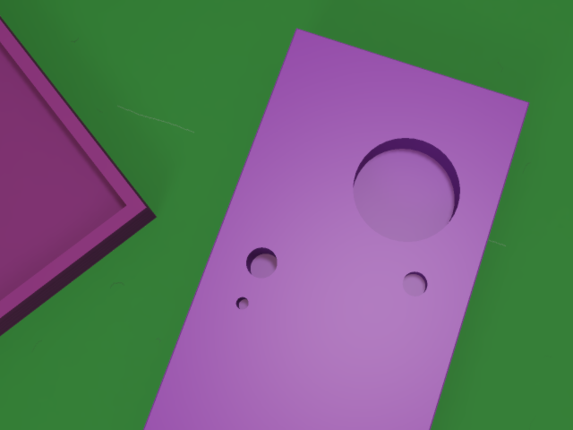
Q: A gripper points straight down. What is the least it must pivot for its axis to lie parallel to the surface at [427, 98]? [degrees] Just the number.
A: 90
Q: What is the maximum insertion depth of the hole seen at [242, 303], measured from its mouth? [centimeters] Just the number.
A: 0.8
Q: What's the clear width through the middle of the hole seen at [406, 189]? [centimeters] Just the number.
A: 4.0
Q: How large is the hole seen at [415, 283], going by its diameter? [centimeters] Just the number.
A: 0.9
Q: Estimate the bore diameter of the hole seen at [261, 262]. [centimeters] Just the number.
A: 1.1
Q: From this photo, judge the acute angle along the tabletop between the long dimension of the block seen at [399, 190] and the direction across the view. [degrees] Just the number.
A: 70
